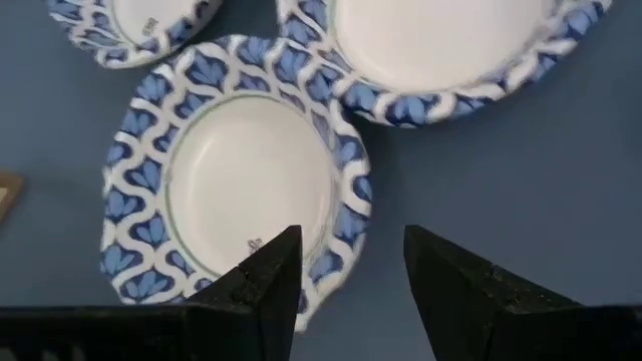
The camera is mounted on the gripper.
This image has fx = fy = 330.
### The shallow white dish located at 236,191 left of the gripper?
Yes

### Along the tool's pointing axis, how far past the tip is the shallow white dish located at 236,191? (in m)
0.123

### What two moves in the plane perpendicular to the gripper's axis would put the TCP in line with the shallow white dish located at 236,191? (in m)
0.074 left, 0.031 down

